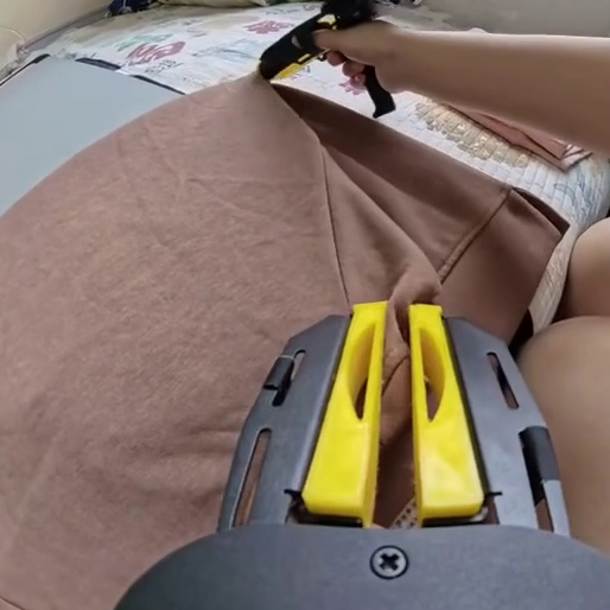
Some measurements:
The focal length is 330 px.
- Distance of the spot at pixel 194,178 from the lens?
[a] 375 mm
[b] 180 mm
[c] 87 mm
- [a] 375 mm
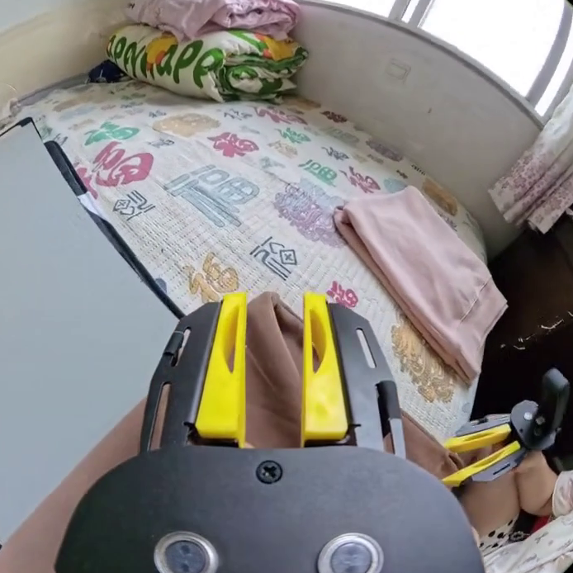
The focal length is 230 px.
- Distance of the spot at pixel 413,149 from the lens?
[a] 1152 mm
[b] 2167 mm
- [a] 1152 mm
